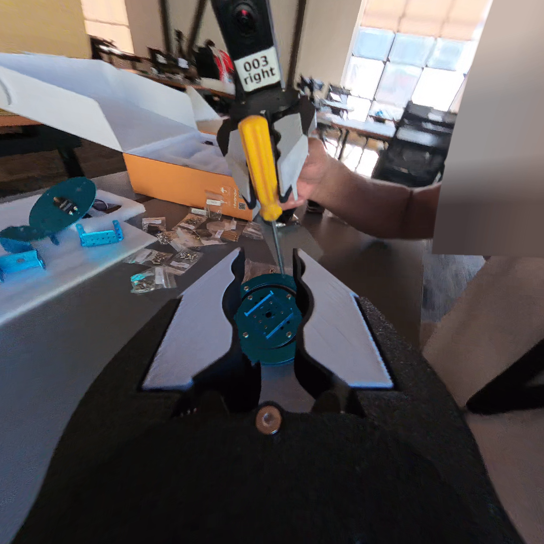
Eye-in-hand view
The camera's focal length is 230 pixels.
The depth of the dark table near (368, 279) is 41.0cm.
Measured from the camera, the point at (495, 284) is 18.6cm away.
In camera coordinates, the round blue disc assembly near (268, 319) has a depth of 27.4cm.
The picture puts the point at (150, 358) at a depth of 6.9cm.
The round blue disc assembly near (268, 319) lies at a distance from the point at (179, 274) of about 16.6cm.
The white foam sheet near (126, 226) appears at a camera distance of 41.5cm.
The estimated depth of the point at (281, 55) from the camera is 484.7cm.
